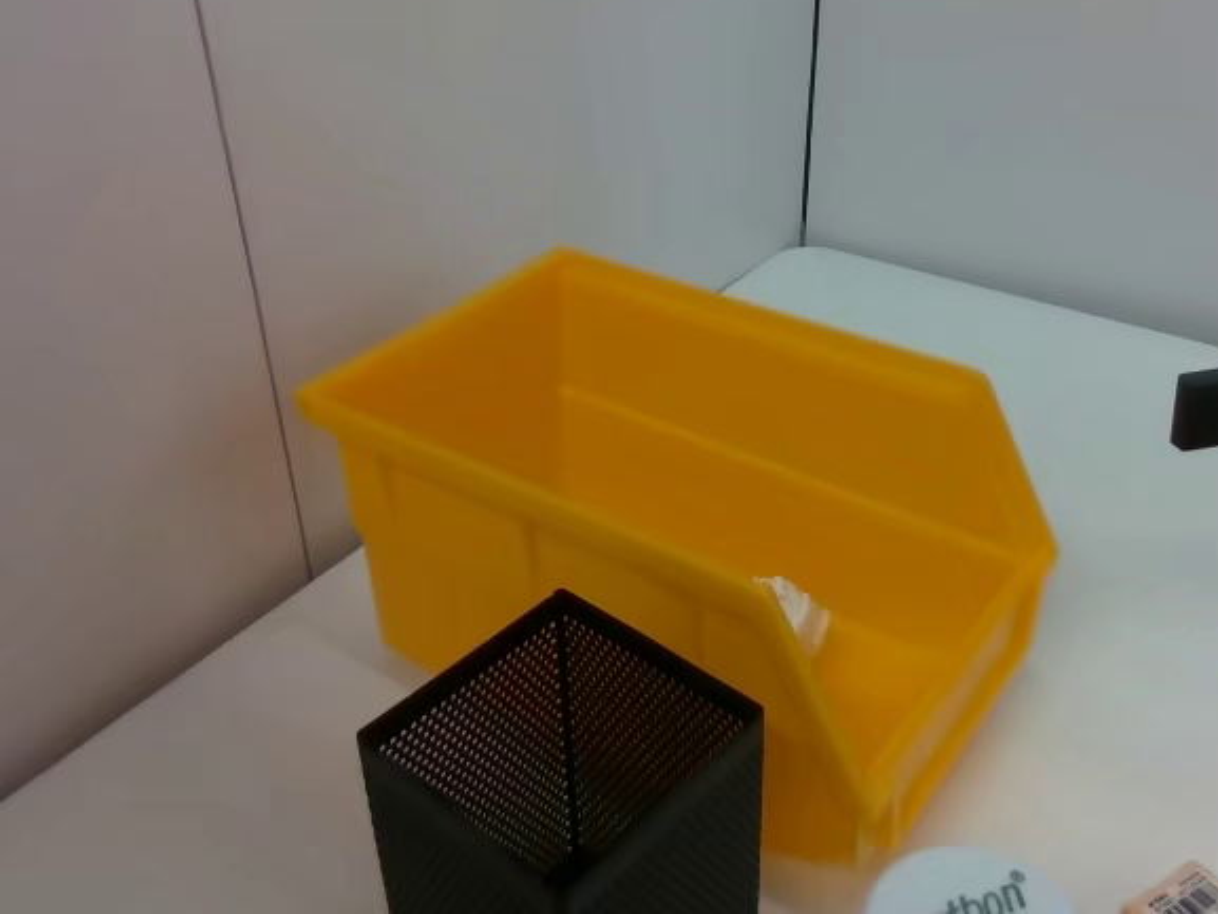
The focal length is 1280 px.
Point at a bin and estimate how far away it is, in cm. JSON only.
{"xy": [644, 444], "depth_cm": 52.0}
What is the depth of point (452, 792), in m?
0.343
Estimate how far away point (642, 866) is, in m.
0.291
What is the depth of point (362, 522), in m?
0.447
